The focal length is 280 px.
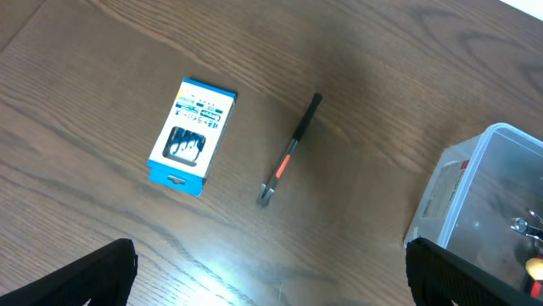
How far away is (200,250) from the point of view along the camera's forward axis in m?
0.366

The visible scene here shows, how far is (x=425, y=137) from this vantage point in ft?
1.356

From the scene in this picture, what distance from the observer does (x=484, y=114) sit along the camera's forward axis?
425 mm

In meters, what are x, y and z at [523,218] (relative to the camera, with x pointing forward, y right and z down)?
(0.396, 0.363, 0.094)

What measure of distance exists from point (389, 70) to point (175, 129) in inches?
13.23

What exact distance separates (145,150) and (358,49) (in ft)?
1.174

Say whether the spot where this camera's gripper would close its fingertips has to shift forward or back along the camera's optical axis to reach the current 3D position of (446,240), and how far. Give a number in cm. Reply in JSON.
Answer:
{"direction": "forward", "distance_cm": 19.2}

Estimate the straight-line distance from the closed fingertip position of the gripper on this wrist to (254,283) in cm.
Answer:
30.1

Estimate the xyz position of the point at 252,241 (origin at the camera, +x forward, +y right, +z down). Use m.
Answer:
(0.372, -0.028, 0.119)

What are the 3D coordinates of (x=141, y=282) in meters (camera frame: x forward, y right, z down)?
(0.355, -0.171, 0.168)

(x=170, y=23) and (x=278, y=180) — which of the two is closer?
(x=278, y=180)

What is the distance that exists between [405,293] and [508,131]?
24.0 centimetres

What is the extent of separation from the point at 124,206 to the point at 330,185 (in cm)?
28.5

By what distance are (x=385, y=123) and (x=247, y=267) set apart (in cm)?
28.7

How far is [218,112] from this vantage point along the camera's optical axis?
1.251ft

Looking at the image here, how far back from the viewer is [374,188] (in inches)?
15.53

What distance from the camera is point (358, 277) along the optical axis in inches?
14.55

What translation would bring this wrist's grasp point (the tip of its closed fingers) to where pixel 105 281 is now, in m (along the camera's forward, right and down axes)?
(-0.016, -0.048, 0.004)

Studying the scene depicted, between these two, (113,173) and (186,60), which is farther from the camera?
(186,60)

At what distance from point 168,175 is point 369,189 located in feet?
0.928

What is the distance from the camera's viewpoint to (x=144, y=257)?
1.184 feet

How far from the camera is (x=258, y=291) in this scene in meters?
0.360

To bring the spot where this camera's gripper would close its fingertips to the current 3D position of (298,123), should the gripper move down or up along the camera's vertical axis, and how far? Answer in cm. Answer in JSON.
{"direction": "up", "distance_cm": 7.7}

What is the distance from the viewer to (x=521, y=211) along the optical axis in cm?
39.7

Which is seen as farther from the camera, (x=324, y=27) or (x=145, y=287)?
(x=324, y=27)
